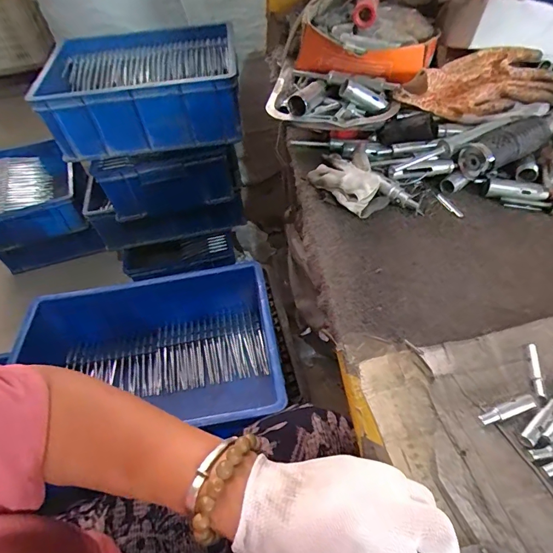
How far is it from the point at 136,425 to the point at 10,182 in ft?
3.752

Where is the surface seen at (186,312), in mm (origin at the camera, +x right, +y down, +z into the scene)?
(-167, 68, 726)

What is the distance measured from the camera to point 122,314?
714mm

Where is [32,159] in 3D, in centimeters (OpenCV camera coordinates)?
(-74.2, -35.5, 118.1)

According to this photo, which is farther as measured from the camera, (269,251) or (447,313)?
(269,251)

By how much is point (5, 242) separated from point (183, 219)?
54.2 cm

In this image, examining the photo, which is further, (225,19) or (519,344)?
(225,19)

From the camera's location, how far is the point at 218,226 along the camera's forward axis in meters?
1.076

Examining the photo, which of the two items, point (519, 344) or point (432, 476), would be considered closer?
point (432, 476)

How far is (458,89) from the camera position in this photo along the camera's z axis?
0.529m

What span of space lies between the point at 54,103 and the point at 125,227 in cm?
36.2

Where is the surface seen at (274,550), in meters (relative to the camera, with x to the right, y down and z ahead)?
(-0.001, 0.172, 0.244)

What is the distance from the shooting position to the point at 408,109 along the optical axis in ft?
1.760

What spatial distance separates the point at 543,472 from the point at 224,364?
506mm

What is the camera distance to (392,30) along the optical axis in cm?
53.9

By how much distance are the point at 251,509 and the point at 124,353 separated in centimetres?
53.6

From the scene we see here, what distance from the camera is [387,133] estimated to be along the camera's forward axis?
52.9cm

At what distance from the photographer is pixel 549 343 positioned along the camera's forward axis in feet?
1.220

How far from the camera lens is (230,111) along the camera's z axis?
79.6 cm

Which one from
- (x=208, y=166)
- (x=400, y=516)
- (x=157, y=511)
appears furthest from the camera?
(x=208, y=166)

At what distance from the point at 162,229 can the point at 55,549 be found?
814mm

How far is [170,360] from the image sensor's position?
0.723 meters

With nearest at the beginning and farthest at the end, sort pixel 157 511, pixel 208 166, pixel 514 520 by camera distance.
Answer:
1. pixel 514 520
2. pixel 157 511
3. pixel 208 166
